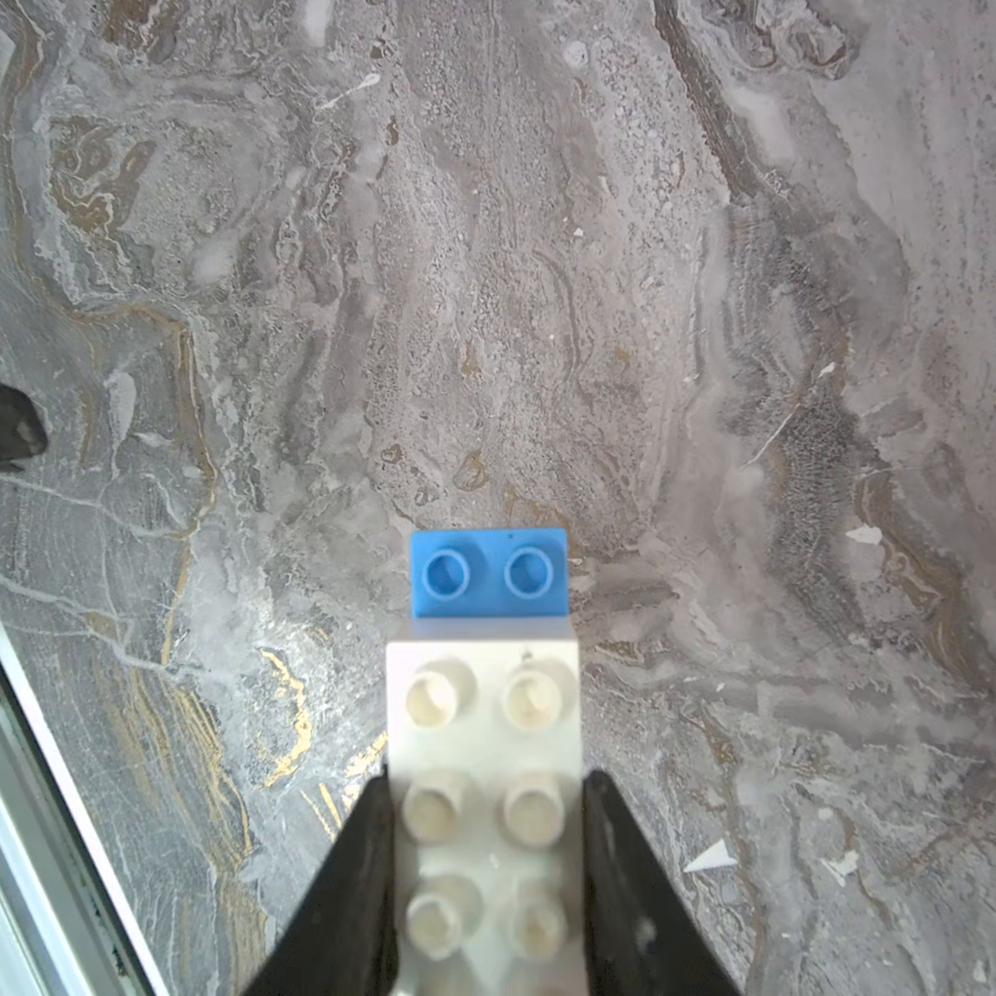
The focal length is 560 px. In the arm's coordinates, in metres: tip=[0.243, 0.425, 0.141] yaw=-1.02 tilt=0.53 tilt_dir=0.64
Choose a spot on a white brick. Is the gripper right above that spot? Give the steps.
White brick: pixel (484, 690)
Going straight down, the gripper lands at: (495, 809)
Offset right in the image ≈ -0.001 m
Offset up in the image ≈ 0.021 m
Image right, in the arm's axes = (cos(yaw), sin(yaw)) = (cos(-1.02), sin(-1.02)) = (0.523, -0.852)
Image up, in the arm's axes = (-sin(yaw), cos(yaw)) = (0.852, 0.523)
Move = offset right × image right + offset up × image up = -0.001 × (0.523, -0.852) + 0.021 × (0.852, 0.523) = (0.017, 0.012) m
Target = tip + move = (0.243, 0.425) + (0.017, 0.012) = (0.260, 0.437) m
Length of the move = √(0.017² + 0.012²) = 0.021 m
Lined up (within 0.02 m)? 0.021 ≥ 0.02, so no
